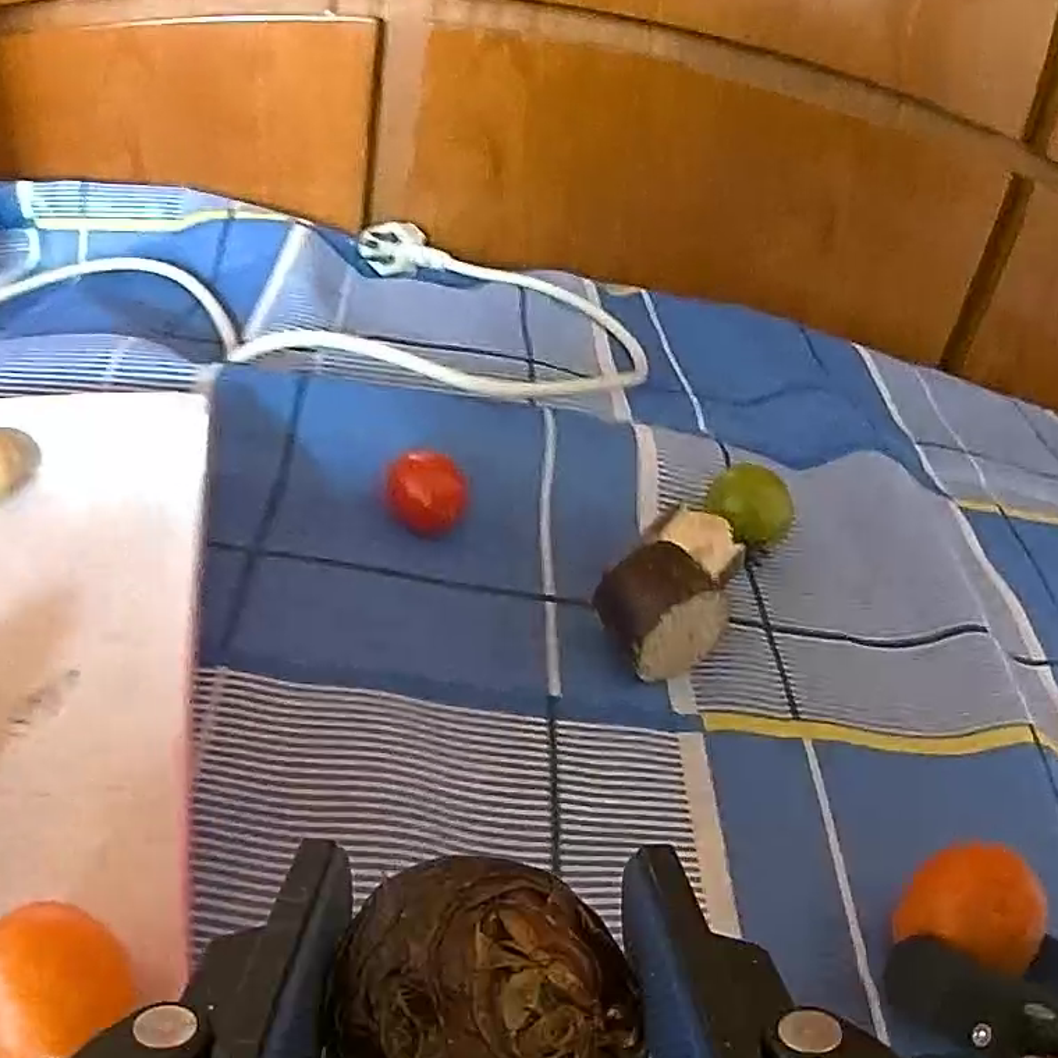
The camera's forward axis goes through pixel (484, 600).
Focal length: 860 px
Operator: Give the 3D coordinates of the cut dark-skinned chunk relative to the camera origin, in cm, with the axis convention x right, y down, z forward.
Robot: 5.2, -0.9, 24.1
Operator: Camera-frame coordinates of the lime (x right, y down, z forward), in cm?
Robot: 9.6, -4.9, 29.7
